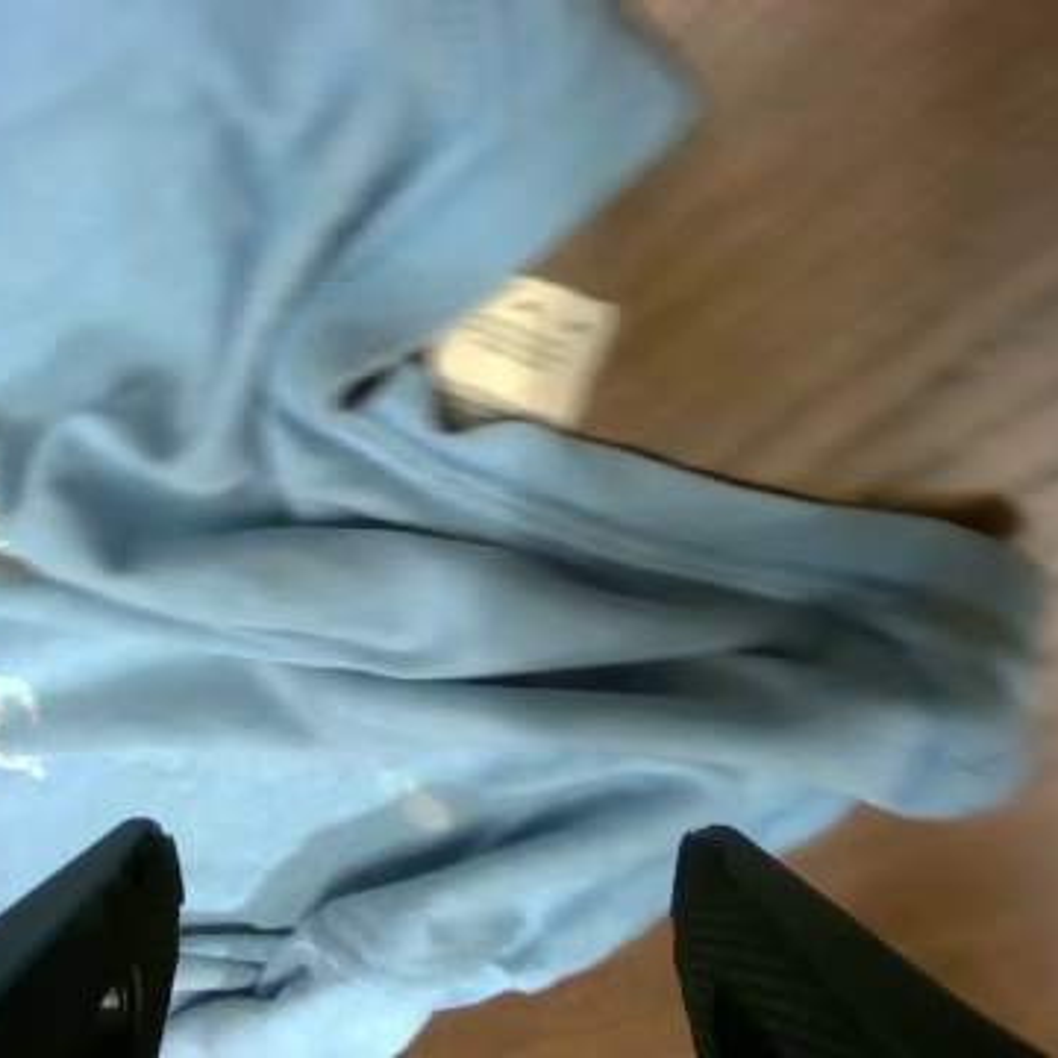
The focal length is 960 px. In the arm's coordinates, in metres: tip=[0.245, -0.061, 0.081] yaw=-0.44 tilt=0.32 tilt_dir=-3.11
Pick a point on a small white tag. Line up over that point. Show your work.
Small white tag: pixel (521, 354)
Where the gripper would land: (571, 461)
Error right in the picture ≈ -0.011 m
Error up in the picture ≈ 0.018 m
Picture right, in the arm's axes = (cos(yaw), sin(yaw)) = (cos(-0.44), sin(-0.44)) = (0.905, -0.426)
Picture up, in the arm's axes = (-sin(yaw), cos(yaw)) = (0.426, 0.905)
Move = error right × picture right + error up × picture up = -0.011 × (0.905, -0.426) + 0.018 × (0.426, 0.905) = (-0.002, 0.021) m
Target = tip + move = (0.245, -0.061) + (-0.002, 0.021) = (0.243, -0.040) m
Length of the move = √((-0.002)² + 0.021²) = 0.021 m
Lined up before the move (within 0.02 m)? 0.021 ≥ 0.02, so no
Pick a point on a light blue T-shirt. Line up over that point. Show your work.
Light blue T-shirt: pixel (10, 545)
Where the gripper would land: (571, 461)
Error right in the picture ≈ -0.123 m
Error up in the picture ≈ -0.039 m
Picture right, in the arm's axes = (cos(yaw), sin(yaw)) = (cos(-0.44), sin(-0.44)) = (0.905, -0.426)
Picture up, in the arm's axes = (-sin(yaw), cos(yaw)) = (0.426, 0.905)
Move = error right × picture right + error up × picture up = -0.123 × (0.905, -0.426) + (-0.039) × (0.426, 0.905) = (-0.128, 0.017) m
Target = tip + move = (0.245, -0.061) + (-0.128, 0.017) = (0.117, -0.044) m
Length of the move = √((-0.128)² + 0.017²) = 0.129 m
Lined up before the move (within 0.02 m)? 0.129 ≥ 0.02, so no
